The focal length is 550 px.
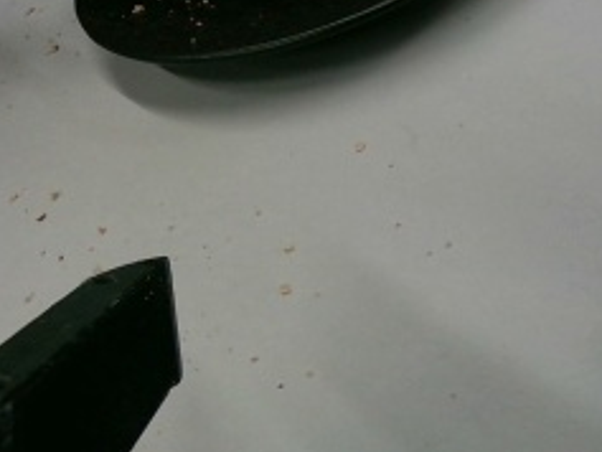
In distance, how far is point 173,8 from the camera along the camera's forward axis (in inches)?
9.39

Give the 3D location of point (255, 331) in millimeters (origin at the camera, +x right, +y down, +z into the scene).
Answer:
(-11, 27, 146)

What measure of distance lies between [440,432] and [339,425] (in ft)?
0.075

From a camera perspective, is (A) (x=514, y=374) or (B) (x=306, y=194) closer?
(A) (x=514, y=374)

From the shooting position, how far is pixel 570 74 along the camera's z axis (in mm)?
157

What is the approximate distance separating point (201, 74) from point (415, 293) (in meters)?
0.138

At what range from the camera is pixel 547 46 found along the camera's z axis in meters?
0.167

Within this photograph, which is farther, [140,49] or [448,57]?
[140,49]

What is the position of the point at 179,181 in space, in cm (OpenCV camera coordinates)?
(-4.0, -1.5, 19.4)

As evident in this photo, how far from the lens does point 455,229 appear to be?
14.0cm

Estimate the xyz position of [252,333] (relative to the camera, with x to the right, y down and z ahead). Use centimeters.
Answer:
(-1.2, 2.8, 14.6)

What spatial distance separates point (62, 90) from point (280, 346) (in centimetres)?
17.8

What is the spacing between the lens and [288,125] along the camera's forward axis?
0.190 meters

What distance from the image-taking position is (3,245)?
20.7 centimetres

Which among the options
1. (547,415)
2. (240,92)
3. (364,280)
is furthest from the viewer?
(240,92)

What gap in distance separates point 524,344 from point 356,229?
0.183ft

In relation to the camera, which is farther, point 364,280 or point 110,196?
point 110,196

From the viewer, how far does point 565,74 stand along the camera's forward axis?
0.157 m

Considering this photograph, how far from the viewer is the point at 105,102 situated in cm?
24.1

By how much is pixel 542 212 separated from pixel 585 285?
0.077 feet

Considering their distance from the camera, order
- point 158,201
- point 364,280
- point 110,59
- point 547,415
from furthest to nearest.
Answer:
point 110,59
point 158,201
point 364,280
point 547,415

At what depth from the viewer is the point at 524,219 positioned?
134 millimetres

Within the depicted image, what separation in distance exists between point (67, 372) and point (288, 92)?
0.491 ft
